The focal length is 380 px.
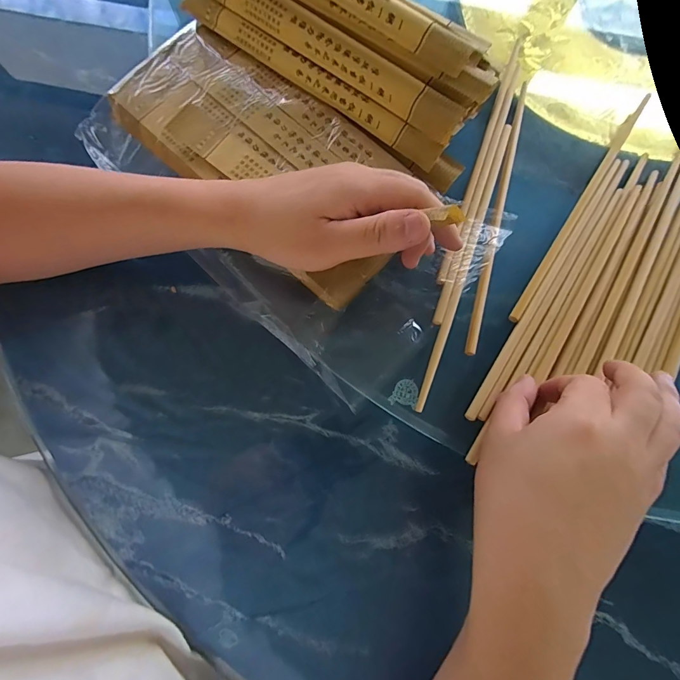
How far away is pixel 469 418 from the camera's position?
0.271m

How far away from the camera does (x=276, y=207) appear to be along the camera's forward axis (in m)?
0.228

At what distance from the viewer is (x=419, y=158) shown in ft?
0.976

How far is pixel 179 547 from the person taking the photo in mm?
386

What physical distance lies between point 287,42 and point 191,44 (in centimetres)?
8.4

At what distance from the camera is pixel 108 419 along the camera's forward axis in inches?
12.12

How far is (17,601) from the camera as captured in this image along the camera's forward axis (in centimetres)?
19.5

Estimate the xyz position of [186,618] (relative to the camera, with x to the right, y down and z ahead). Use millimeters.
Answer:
(-113, 205, 277)

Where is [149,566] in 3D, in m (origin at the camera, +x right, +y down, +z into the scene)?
(-0.144, 0.171, 0.283)

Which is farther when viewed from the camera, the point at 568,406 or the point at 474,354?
the point at 474,354

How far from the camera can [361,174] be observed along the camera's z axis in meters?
0.225

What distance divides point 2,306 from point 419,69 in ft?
1.268

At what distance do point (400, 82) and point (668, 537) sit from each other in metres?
0.410

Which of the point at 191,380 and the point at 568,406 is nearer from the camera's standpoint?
the point at 568,406

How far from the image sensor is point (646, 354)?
279mm

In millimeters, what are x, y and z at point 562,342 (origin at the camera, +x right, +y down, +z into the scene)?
(167, 2, 281)

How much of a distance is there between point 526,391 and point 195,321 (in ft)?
0.882

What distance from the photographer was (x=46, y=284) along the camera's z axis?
0.319 m

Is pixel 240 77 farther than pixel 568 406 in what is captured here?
Yes

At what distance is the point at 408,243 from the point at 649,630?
1.100ft

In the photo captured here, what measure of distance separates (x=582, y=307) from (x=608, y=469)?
0.145 metres
